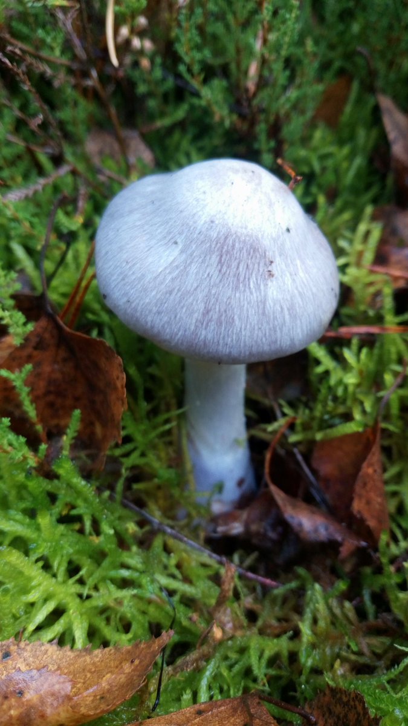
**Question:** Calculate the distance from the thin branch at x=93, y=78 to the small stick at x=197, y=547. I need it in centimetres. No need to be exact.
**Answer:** around 14cm

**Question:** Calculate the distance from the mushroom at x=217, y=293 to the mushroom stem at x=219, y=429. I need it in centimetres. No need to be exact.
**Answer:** around 6cm

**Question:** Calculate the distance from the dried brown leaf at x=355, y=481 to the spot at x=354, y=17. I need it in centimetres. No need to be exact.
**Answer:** around 16cm

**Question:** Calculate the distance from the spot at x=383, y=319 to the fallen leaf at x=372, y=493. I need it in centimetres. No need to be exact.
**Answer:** around 6cm

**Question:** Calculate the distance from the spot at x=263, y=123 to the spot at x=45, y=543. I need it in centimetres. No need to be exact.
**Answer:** around 14cm

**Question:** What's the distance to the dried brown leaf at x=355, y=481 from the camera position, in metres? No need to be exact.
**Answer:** around 0.19m

